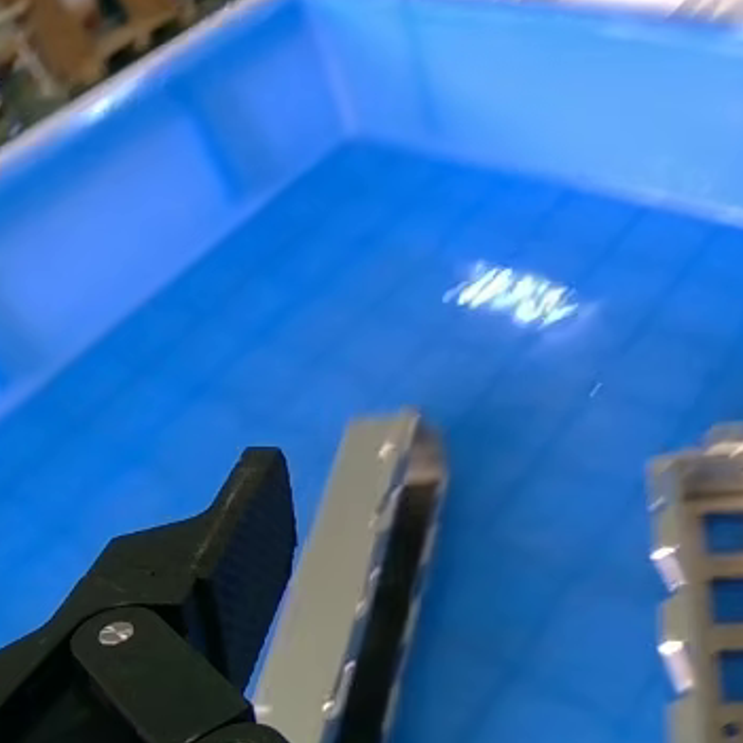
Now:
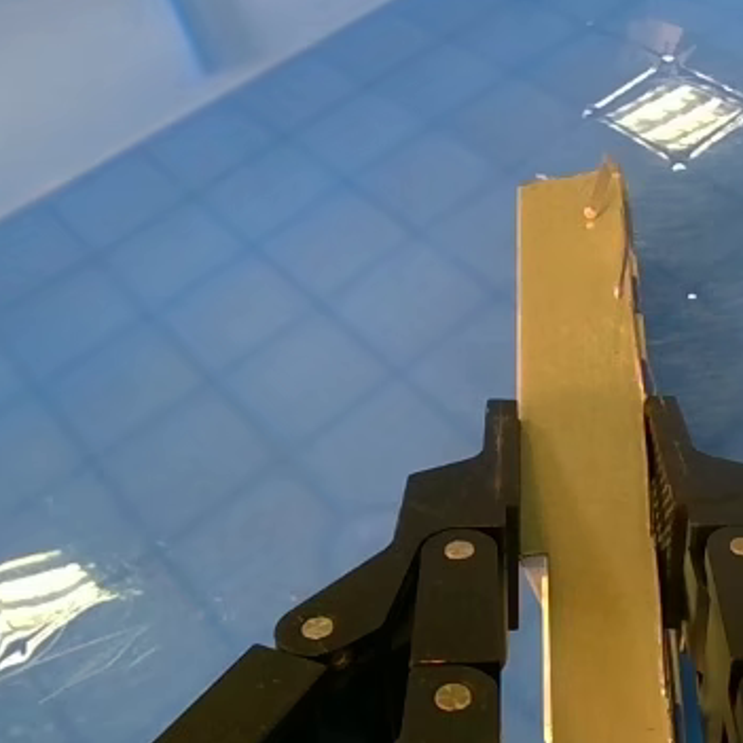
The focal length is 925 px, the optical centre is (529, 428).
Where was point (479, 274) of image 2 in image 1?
hidden
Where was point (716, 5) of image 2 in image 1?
[406, 252]
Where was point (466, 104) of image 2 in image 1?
[220, 371]
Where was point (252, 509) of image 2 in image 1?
out of view
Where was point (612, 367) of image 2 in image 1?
[311, 579]
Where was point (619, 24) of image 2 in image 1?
[333, 281]
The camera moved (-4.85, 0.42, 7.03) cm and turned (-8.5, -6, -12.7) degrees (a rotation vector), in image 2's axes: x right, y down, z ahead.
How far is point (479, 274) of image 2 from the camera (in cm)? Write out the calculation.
Match in image 1: hidden, so can't triangulate
Depth ≈ 24.0 cm
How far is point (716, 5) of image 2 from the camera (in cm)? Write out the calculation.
Match in image 1: (406, 252)
Lens distortion: small
With the camera's turn undone = (406, 252) rotated by (8.5, 6, 12.7) degrees = (558, 94)
Parallax in x = 558 − 716 = -158 px
Pixels from centre = 558 − 529 = 29 px
Depth = (focal length × move right − pixels from centre × move ahead) / parallax = (925 × (-4.85) − 29 × 7.03) / (-158) = (-4486.25 − 203.87) / (-158) = -4690.12 / (-158) = 29.7 cm
